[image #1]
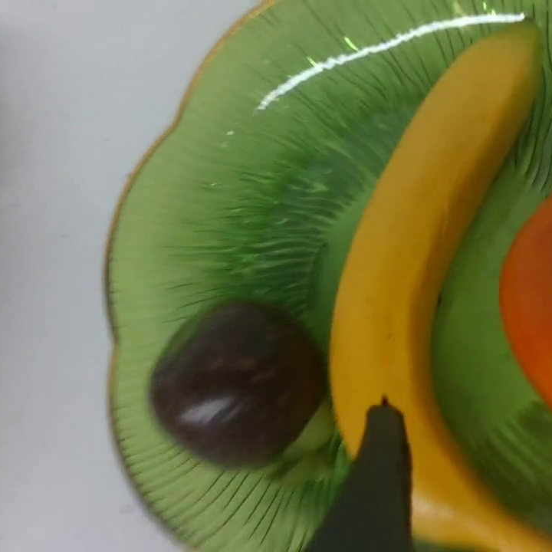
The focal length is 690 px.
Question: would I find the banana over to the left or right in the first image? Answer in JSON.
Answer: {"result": "right"}

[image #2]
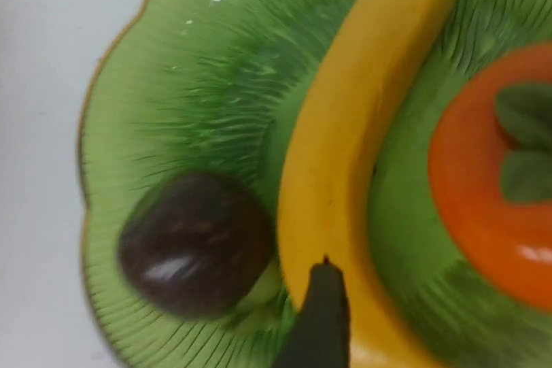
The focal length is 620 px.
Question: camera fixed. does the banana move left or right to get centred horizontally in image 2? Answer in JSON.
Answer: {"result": "left"}

